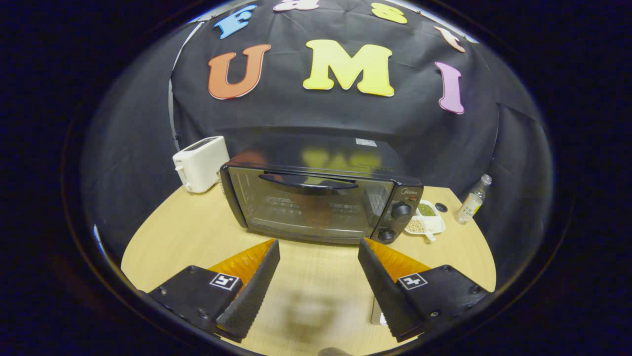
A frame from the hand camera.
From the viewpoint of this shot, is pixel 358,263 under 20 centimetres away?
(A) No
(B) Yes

A

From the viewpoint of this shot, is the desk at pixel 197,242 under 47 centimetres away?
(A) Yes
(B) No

A

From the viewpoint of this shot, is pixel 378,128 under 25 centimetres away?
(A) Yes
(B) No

B

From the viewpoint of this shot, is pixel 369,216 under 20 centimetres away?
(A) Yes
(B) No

B

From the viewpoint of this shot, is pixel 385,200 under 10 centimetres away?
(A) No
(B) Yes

A

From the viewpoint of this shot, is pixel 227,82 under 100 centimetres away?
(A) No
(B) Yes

B

